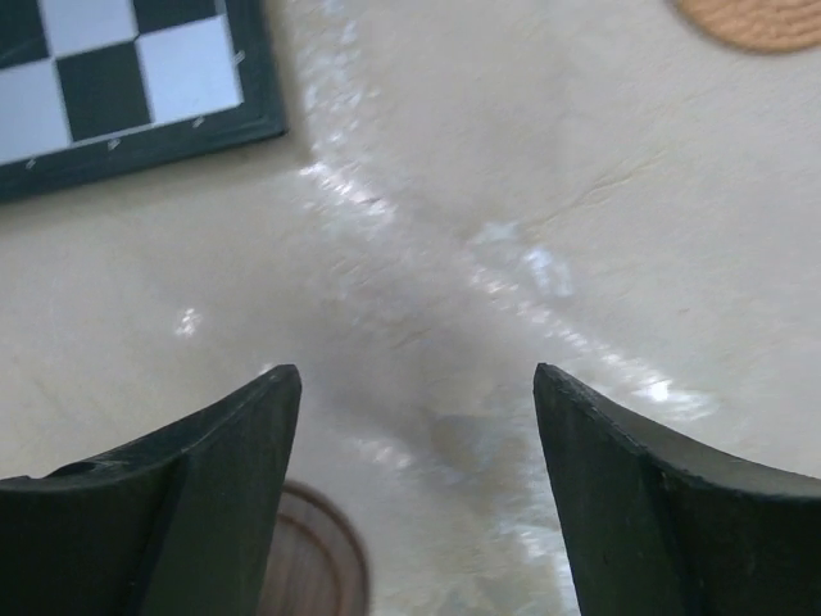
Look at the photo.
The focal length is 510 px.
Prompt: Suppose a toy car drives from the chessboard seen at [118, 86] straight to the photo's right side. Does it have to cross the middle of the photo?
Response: yes

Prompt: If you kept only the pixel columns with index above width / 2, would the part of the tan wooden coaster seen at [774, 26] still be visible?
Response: yes

